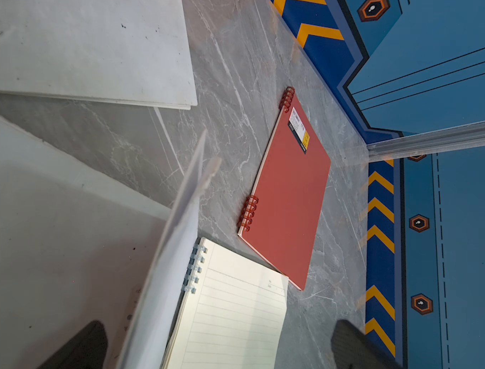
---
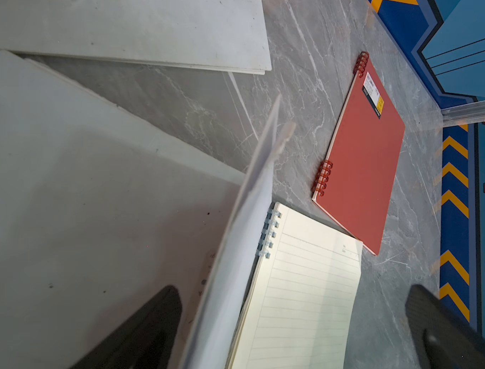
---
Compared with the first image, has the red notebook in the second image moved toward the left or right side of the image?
Right.
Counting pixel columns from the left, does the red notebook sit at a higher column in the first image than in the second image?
No.
